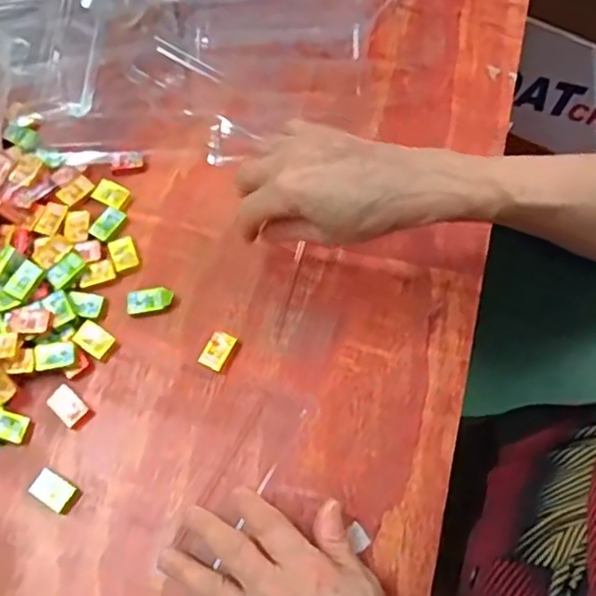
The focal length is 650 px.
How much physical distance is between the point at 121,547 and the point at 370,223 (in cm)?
24.1

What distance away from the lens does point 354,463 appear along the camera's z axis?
405 millimetres

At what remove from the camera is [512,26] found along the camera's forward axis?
547 millimetres

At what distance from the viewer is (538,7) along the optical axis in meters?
1.156

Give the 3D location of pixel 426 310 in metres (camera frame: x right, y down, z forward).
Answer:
(0.088, 0.009, 0.447)

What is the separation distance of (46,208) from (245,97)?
0.173m

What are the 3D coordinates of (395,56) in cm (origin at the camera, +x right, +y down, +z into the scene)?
(8.0, -19.8, 53.4)

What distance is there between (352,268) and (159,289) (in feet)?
0.440

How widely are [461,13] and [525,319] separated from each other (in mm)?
656

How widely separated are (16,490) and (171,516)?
100 millimetres

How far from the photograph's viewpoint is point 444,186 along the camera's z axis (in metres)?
0.365

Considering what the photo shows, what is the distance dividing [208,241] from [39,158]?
0.479 ft

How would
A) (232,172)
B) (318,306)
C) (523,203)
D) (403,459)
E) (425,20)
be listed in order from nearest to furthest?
(523,203) → (403,459) → (318,306) → (232,172) → (425,20)

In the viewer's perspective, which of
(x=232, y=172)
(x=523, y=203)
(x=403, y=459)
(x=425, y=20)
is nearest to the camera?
(x=523, y=203)

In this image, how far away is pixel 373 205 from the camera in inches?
14.37

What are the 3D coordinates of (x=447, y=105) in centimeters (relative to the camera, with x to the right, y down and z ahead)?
(11.8, -15.2, 51.5)

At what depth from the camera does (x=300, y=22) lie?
1.718 feet

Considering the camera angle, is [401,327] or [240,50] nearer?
[401,327]

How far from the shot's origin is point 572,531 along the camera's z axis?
0.373 m

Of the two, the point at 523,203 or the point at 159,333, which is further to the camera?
the point at 159,333

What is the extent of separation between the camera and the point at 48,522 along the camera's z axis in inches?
15.75

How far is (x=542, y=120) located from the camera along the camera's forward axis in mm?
993

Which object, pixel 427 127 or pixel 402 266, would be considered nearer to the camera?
pixel 402 266
